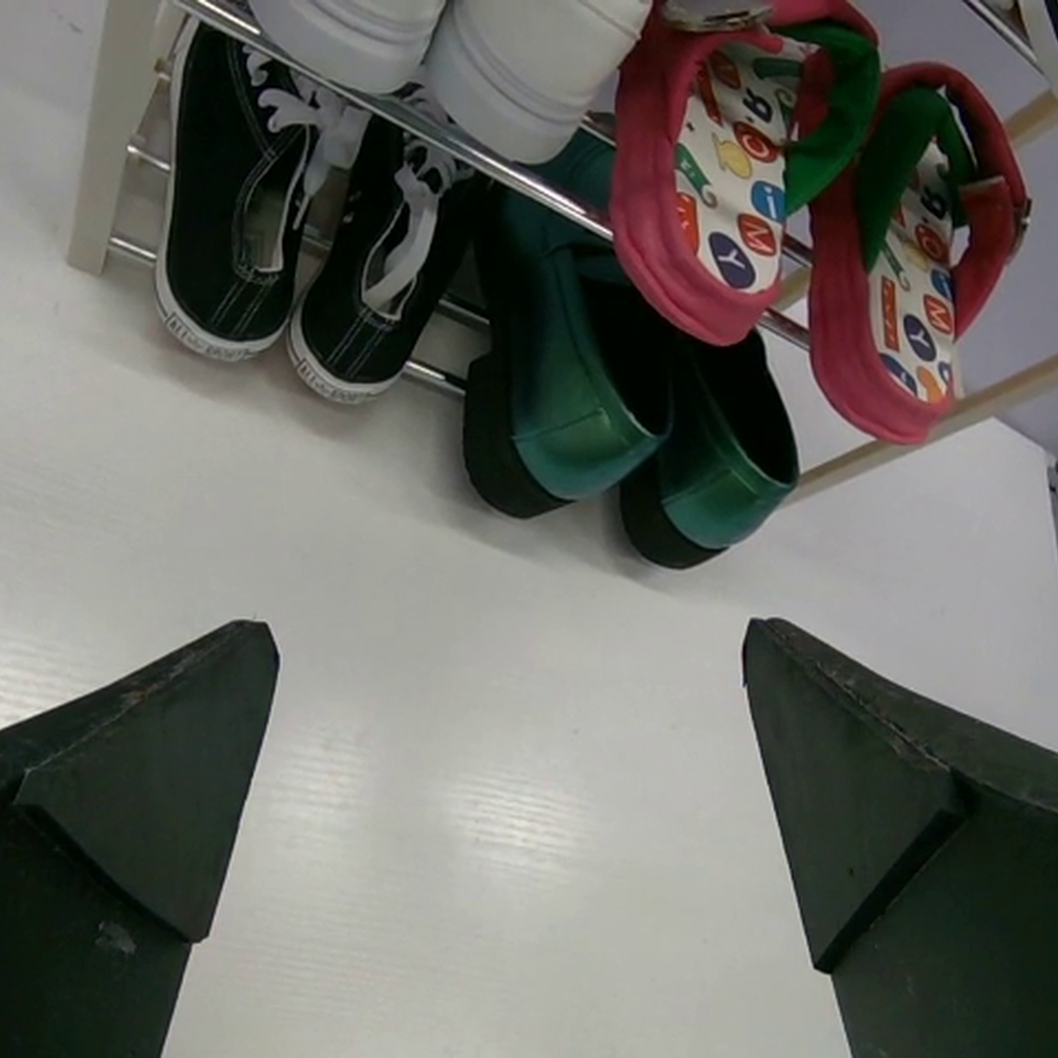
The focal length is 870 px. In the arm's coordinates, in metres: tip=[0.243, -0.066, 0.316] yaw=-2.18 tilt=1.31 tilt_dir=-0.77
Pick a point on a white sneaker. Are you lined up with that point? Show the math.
White sneaker: at (519, 67)
Spot straight below the gripper: (181, 793)
Offset right in the image: about 0.045 m
Offset up in the image: about 0.246 m
Image right, in the arm's axes = (cos(yaw), sin(yaw)) = (cos(-2.18), sin(-2.18)) = (-0.572, -0.820)
Image up, in the arm's axes = (-sin(yaw), cos(yaw)) = (0.820, -0.572)
Move = offset right * image right + offset up * image up = 0.045 * (-0.572, -0.820) + 0.246 * (0.820, -0.572) = (0.176, -0.178) m
New position = tip + move = (0.243, -0.066) + (0.176, -0.178) = (0.419, -0.244) m
Length of the move = sqrt(0.176^2 + (-0.178)^2) = 0.250 m
Lined up (within 0.02 m)? 0.250 >= 0.02, so no
